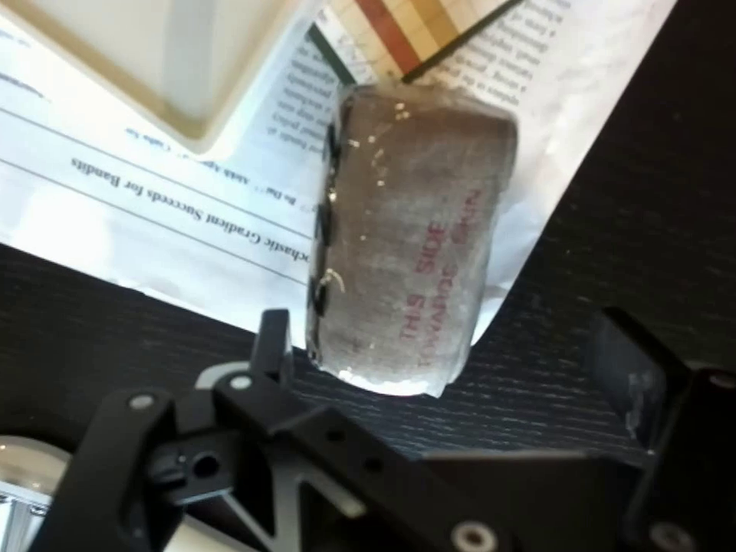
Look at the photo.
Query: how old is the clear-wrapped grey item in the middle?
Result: can't tell from a photo
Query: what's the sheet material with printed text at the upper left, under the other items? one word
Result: paper
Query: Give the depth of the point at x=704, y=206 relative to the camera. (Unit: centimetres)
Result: It's about 19.2 cm away.
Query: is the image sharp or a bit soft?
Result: It's a bit soft, with some blown-out glare on the paper.
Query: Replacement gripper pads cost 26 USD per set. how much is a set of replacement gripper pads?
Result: 26 USD per set
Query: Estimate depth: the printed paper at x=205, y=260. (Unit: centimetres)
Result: Maybe 19.0 cm.
